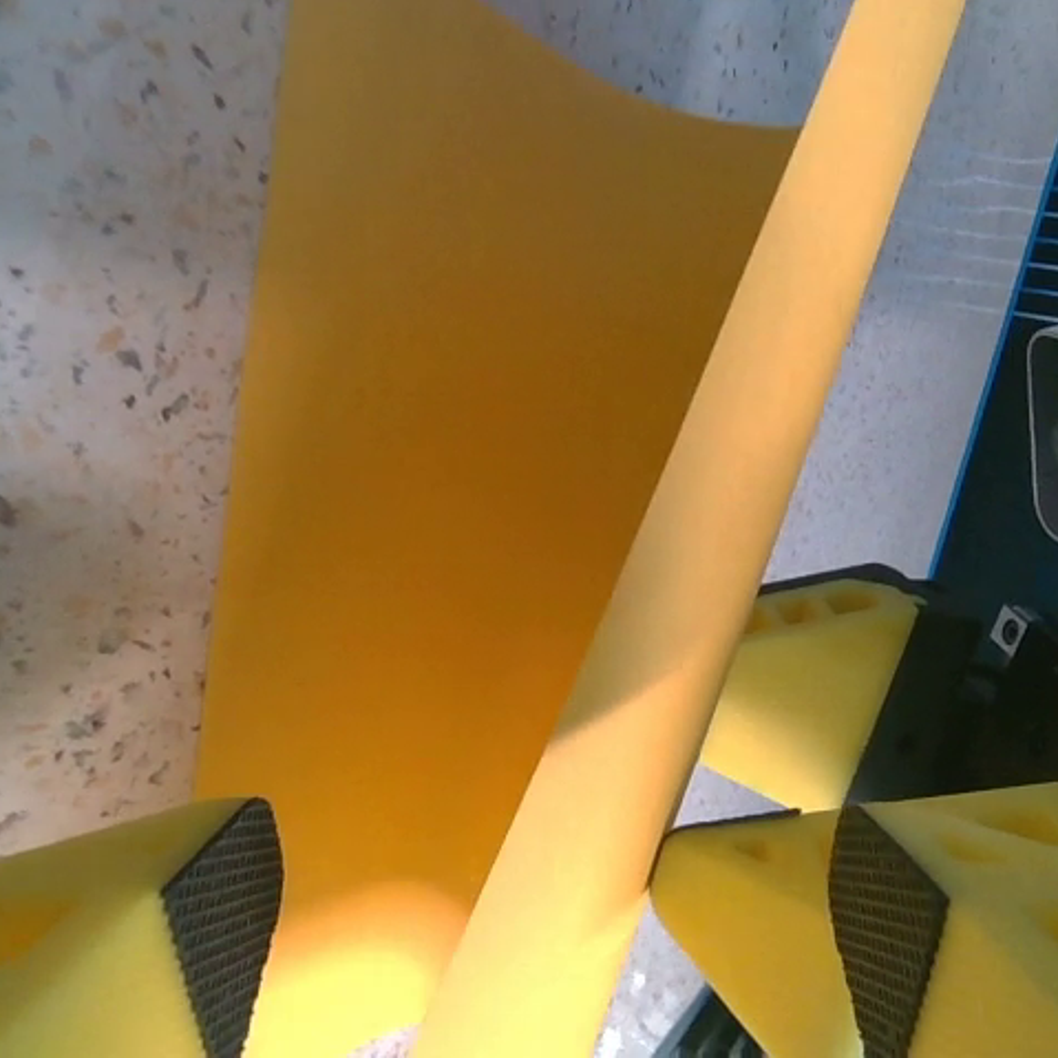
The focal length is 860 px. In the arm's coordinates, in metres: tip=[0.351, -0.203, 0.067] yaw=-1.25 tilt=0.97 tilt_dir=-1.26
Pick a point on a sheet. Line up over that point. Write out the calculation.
Sheet: at (475, 484)
Where the gripper would land: (229, 663)
Offset right in the picture ≈ 0.052 m
Offset up in the picture ≈ 0.009 m
Picture right, in the arm's axes = (cos(yaw), sin(yaw)) = (cos(-1.25), sin(-1.25)) = (0.315, -0.949)
Picture up, in the arm's axes = (-sin(yaw), cos(yaw)) = (0.949, 0.315)
Move = offset right × picture right + offset up × picture up = 0.052 × (0.315, -0.949) + 0.009 × (0.949, 0.315) = (0.025, -0.047) m
Target = tip + move = (0.351, -0.203) + (0.025, -0.047) = (0.376, -0.250) m
Length of the move = √(0.025² + (-0.047)²) = 0.053 m
Lined up before moving (within 0.02 m)? 0.053 ≥ 0.02, so no
